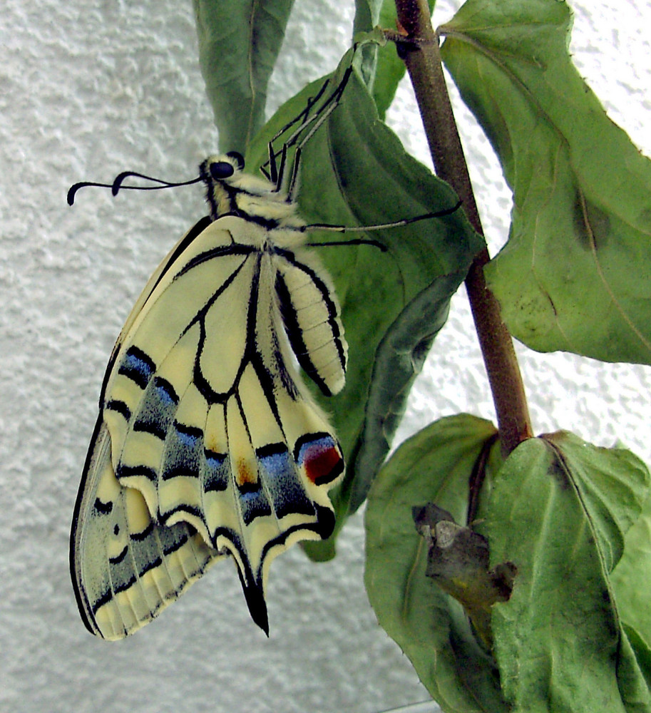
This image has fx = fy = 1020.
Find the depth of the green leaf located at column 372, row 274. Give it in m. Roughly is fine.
Estimated at 0.10 m.
